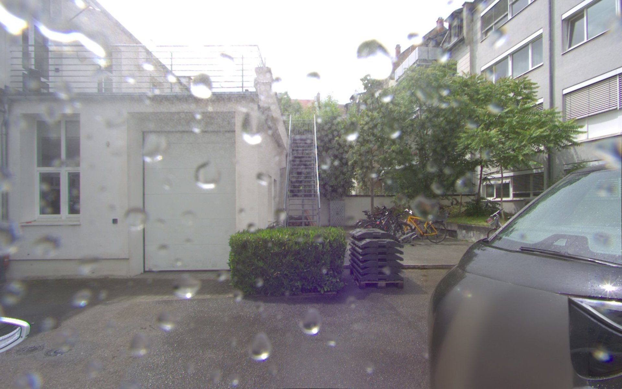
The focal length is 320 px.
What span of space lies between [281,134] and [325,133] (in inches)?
326

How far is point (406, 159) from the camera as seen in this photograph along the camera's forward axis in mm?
14311

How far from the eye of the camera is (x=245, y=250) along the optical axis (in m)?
5.30

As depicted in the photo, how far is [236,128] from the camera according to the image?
7.89 meters

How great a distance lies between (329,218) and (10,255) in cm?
1389

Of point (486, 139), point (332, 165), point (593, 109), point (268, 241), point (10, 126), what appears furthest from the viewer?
point (332, 165)

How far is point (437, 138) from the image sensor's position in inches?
525

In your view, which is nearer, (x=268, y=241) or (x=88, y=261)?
(x=268, y=241)

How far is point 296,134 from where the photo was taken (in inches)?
741

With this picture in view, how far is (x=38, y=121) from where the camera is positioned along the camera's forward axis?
759cm

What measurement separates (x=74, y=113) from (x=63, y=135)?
71 centimetres

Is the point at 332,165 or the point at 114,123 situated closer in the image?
the point at 114,123

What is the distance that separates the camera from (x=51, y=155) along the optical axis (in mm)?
8018

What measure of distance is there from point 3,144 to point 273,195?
22.1ft

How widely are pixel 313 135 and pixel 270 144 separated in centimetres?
718

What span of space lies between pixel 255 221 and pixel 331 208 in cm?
1097

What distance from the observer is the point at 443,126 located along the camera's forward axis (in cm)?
1299

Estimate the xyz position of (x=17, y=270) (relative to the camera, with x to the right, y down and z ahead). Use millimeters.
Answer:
(-6656, 1534, 7217)

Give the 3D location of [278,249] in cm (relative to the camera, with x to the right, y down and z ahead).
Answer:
(-54, 76, 517)

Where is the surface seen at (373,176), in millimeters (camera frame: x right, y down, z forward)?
(2751, -1035, 14161)

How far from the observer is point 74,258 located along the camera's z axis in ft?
23.6

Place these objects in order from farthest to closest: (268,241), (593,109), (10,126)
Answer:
1. (593,109)
2. (10,126)
3. (268,241)
